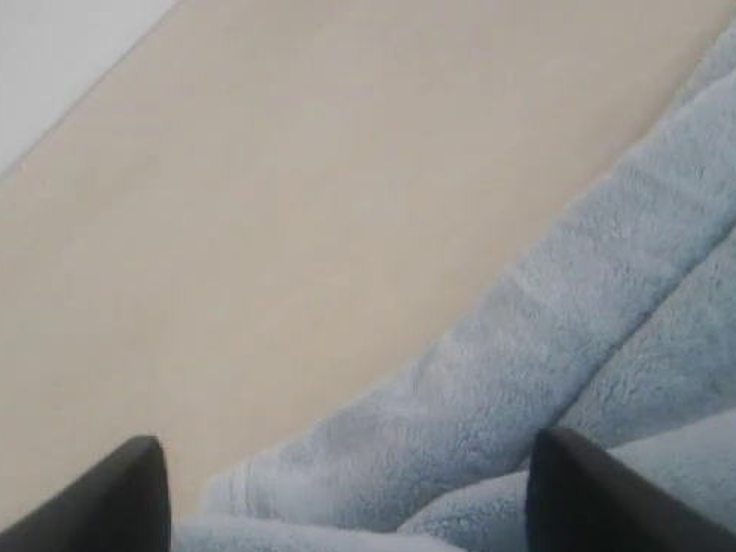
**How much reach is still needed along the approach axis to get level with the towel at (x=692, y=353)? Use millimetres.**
About 114 millimetres.

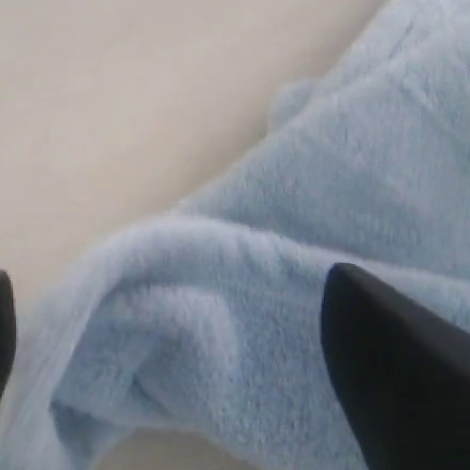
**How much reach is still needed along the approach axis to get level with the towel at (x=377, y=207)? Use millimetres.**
About 77 millimetres.

